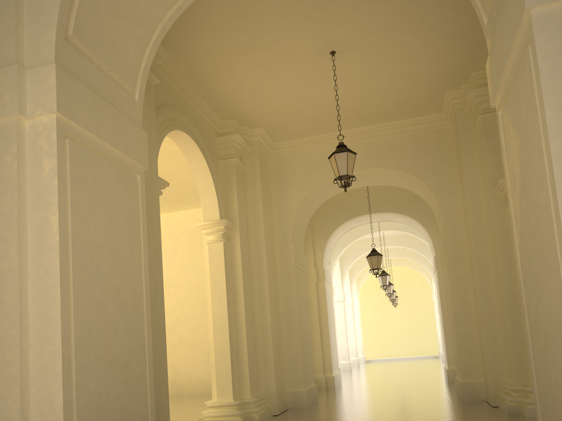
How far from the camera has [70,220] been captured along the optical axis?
13.7 ft

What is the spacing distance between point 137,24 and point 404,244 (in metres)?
21.3

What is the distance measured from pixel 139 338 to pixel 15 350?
129 cm

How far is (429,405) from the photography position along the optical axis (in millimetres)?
10307

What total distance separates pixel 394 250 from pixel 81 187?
85.1 ft

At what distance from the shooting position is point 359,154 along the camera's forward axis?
1246 cm

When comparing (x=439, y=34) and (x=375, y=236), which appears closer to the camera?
(x=439, y=34)

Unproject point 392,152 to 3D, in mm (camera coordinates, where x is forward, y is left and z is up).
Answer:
(12255, -2677, 1359)

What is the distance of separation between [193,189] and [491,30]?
12.5m

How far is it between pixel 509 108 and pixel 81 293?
12.6ft

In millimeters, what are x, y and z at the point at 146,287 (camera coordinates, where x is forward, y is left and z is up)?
(5171, 1416, -808)

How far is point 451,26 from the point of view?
885 centimetres

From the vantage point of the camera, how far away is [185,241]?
18.1 m

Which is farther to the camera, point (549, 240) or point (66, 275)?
point (66, 275)

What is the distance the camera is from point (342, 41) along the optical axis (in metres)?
8.99

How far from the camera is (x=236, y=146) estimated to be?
11341mm

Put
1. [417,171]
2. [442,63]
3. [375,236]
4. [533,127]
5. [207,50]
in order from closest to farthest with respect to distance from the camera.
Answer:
[533,127]
[207,50]
[442,63]
[417,171]
[375,236]

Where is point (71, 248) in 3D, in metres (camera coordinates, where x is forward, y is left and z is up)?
(4.12, 1.73, -0.31)

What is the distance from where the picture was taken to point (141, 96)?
5.74 m

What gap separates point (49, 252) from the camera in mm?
3982

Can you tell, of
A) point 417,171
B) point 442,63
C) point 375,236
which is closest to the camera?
point 442,63

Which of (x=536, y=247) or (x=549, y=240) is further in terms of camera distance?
(x=536, y=247)

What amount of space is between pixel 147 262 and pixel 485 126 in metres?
7.56
